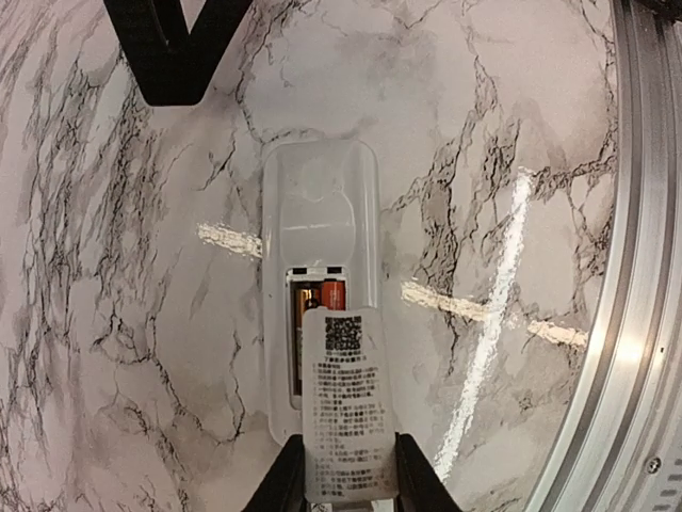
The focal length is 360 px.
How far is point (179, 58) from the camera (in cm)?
7.3
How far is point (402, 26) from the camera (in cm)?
16.3
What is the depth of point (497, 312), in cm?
15.0
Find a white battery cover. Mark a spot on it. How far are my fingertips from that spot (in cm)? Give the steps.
Where the fingertips would meet: at (351, 450), depth: about 9.3 cm
White battery cover: at (346, 395), depth: about 8.9 cm
Forward = object depth - fingertip depth = 8.9 - 9.3 = -0.4 cm
Right of the fingertips: about -0.1 cm
Down from the fingertips: about -1.9 cm
Total distance = sqrt(forward^2 + right^2 + down^2) = sqrt((-0.4)^2 + (-0.1)^2 + (-1.9)^2) = 1.9 cm
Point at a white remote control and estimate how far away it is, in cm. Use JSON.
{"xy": [321, 229], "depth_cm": 13.8}
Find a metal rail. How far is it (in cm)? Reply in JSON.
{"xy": [638, 267], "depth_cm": 14.4}
